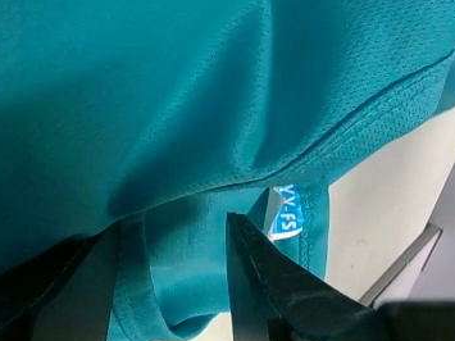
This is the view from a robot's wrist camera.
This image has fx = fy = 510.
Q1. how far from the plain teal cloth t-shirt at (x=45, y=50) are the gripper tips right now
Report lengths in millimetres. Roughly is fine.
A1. 74

